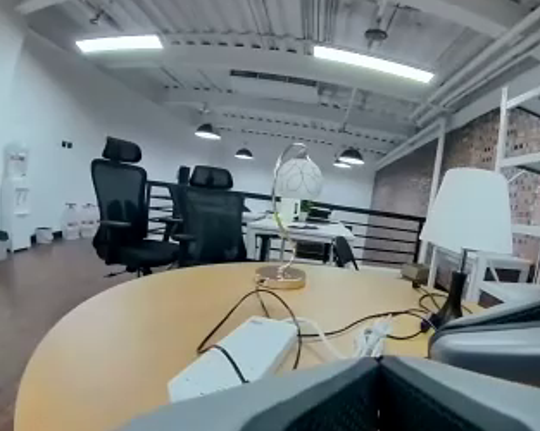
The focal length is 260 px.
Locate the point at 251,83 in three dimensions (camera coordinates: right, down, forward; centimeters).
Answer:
(-40.3, -210.7, 419.9)

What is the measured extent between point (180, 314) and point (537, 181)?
250.0 centimetres

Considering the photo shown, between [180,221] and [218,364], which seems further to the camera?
[180,221]

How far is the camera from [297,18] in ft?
8.65

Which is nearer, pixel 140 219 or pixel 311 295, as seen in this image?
pixel 311 295

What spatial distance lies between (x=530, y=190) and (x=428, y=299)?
1.92 metres

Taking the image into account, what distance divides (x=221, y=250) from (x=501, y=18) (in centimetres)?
286.7

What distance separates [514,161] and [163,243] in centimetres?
249.2

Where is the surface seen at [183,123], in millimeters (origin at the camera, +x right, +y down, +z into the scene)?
(-1913, -1943, 5814)

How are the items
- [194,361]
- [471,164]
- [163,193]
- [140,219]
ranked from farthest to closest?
[163,193], [471,164], [140,219], [194,361]

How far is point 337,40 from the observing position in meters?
2.85

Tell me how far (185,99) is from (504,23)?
5.37m

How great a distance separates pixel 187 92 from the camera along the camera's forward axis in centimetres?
531.8

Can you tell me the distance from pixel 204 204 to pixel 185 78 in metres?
3.83

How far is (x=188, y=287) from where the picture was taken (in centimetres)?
67.5

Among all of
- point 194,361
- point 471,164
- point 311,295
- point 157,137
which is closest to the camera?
point 194,361

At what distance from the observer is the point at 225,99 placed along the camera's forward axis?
521.0 centimetres

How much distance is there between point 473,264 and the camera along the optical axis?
1.43m

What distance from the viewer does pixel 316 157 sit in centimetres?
549.7

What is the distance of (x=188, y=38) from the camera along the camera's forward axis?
11.493 ft

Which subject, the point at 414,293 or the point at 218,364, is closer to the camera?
the point at 218,364

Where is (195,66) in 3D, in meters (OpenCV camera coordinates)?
(-1.189, -2.127, 3.771)

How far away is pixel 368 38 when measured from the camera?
190.2 centimetres
